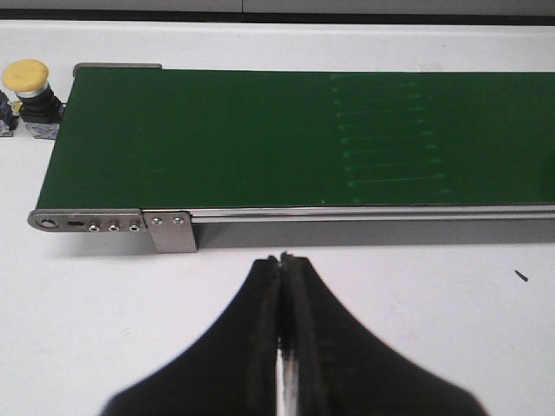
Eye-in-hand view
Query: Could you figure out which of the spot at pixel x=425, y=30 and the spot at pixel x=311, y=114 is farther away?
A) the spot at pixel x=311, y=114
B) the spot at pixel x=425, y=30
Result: B
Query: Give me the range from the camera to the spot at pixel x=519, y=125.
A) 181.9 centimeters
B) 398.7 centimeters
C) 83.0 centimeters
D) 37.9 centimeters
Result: D
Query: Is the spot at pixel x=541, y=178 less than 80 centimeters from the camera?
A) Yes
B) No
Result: A
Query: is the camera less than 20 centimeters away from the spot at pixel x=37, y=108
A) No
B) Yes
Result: A
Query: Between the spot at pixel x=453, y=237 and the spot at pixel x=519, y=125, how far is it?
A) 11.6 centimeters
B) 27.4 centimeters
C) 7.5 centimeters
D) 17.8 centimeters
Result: A
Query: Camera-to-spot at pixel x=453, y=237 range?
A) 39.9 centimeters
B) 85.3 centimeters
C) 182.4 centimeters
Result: A
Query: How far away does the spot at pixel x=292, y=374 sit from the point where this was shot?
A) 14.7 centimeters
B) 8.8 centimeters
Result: B
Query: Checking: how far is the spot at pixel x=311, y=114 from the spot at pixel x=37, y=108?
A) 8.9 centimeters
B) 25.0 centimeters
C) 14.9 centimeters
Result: B
